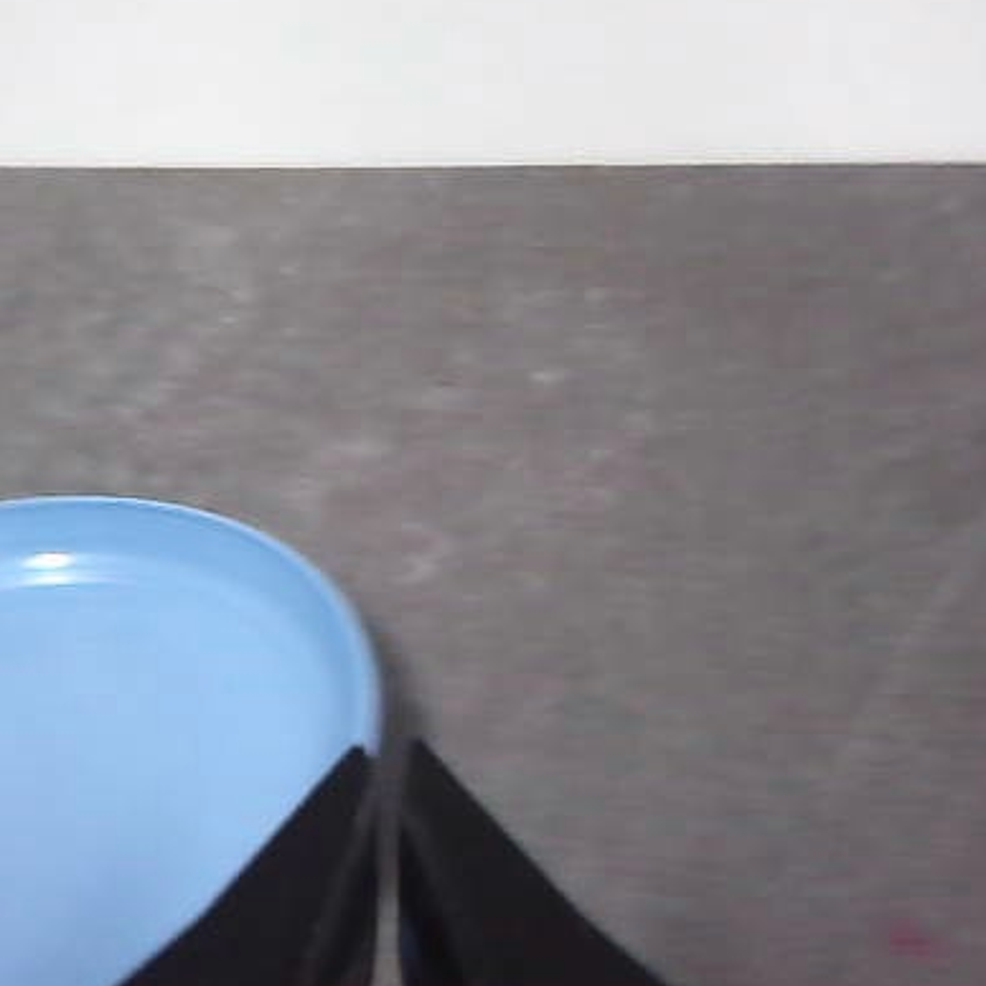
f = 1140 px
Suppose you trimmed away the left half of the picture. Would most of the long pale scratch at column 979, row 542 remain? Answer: yes
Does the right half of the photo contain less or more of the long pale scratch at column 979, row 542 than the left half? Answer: more
